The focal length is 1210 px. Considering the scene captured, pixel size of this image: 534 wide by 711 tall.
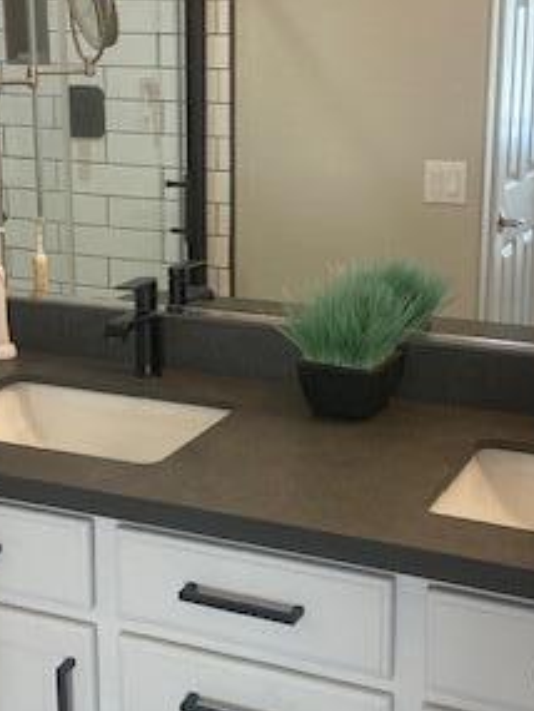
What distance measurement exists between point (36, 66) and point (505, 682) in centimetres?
142

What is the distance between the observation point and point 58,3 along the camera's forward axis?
7.29 feet

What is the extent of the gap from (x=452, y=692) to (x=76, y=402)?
0.90 m

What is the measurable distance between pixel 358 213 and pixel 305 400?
1.12 feet

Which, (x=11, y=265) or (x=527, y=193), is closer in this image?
(x=527, y=193)

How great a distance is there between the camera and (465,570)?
56.8 inches

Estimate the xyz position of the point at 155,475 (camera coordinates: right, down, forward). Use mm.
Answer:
(-156, 167, 1697)

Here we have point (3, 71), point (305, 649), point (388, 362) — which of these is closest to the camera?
point (305, 649)

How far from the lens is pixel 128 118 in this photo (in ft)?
7.35

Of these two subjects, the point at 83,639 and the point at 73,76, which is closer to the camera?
the point at 83,639

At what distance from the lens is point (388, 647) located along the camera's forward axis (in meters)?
1.55

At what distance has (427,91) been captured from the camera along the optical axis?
1989 mm

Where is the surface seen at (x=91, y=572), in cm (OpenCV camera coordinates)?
(-25, 31, 171)

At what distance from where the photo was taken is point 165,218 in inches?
88.6

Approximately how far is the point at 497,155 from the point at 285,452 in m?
0.61

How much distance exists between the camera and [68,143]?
2.30m

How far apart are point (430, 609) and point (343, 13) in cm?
102

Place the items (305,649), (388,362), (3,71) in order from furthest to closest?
1. (3,71)
2. (388,362)
3. (305,649)

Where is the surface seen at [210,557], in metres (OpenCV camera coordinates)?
(-0.08, 0.27, 1.62)

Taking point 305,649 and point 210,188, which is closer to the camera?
point 305,649

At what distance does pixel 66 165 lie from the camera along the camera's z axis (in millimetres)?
2311

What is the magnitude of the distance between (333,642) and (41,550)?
0.45 meters

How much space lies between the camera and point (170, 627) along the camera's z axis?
168 centimetres
